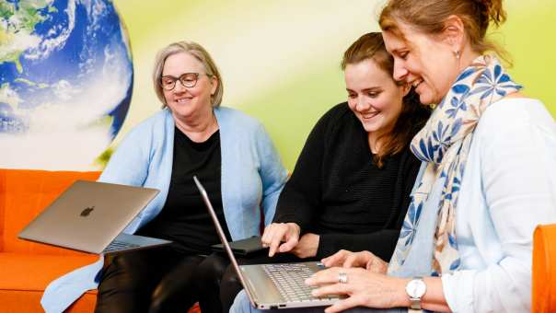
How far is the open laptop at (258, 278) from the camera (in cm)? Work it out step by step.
Endpoints: (205, 203), (341, 297)
Physical span ≈ 36.1 cm
Span in the image = √((341 - 205)² + (297 - 203)²) = 165 px
Focal length ≈ 600 px
Distance = focal length · physical span / span in the image = 600 · 36.1 / 165 = 131.3 cm
